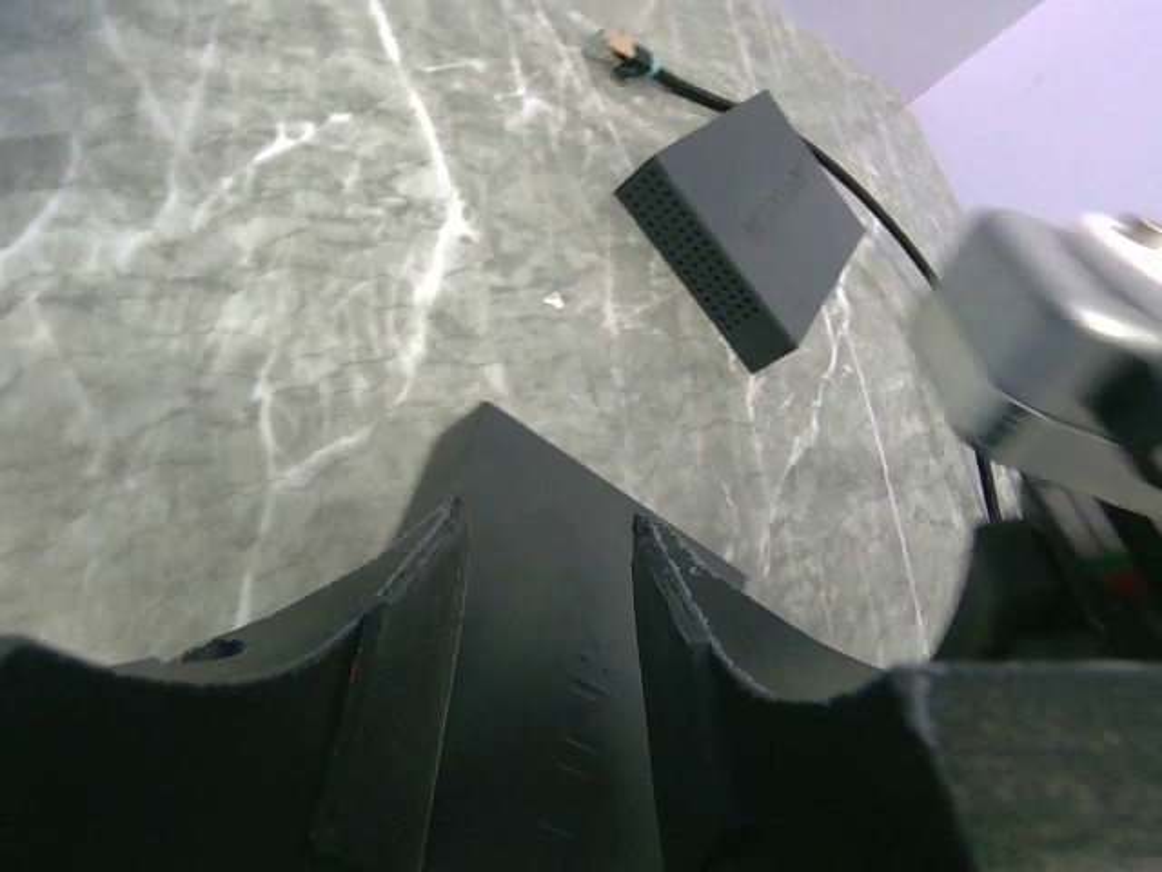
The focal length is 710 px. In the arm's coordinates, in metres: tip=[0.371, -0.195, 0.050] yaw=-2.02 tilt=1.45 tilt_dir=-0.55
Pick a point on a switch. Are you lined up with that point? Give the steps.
Switch: at (518, 473)
Where the gripper would land if lowered straight down: (493, 554)
Offset right in the picture ≈ 0.006 m
Offset up in the picture ≈ 0.024 m
Picture right, in the arm's axes = (cos(yaw), sin(yaw)) = (cos(-2.02), sin(-2.02)) = (-0.434, -0.901)
Picture up, in the arm's axes = (-sin(yaw), cos(yaw)) = (0.901, -0.434)
Move = offset right × picture right + offset up × picture up = 0.006 × (-0.434, -0.901) + 0.024 × (0.901, -0.434) = (0.019, -0.016) m
Goal = tip + move = (0.371, -0.195) + (0.019, -0.016) = (0.390, -0.211) m
Length of the move = √(0.019² + (-0.016)²) = 0.025 m
Lined up (within 0.02 m)? 0.025 ≥ 0.02, so no
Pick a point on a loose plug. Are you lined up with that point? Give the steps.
Loose plug: at (625, 53)
Where the gripper would land if lowered straight down: (493, 554)
Offset right in the picture ≈ 0.063 m
Offset up in the picture ≈ 0.286 m
Picture right, in the arm's axes = (cos(yaw), sin(yaw)) = (cos(-2.02), sin(-2.02)) = (-0.434, -0.901)
Picture up, in the arm's axes = (-sin(yaw), cos(yaw)) = (0.901, -0.434)
Move = offset right × picture right + offset up × picture up = 0.063 × (-0.434, -0.901) + 0.286 × (0.901, -0.434) = (0.230, -0.181) m
Goal = tip + move = (0.371, -0.195) + (0.230, -0.181) = (0.601, -0.376) m
Length of the move = √(0.230² + (-0.181)²) = 0.293 m
Lined up (within 0.02 m)? 0.293 ≥ 0.02, so no
